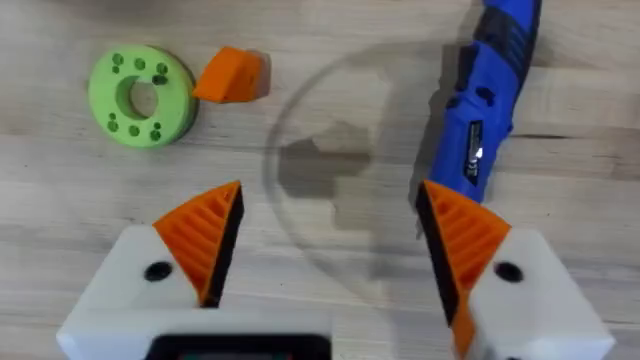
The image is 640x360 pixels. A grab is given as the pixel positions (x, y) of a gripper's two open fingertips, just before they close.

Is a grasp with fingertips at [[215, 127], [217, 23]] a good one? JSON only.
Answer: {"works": true}

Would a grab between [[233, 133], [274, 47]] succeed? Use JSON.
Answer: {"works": false, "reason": "slips"}

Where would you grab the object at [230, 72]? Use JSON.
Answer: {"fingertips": [[181, 58], [270, 97]]}

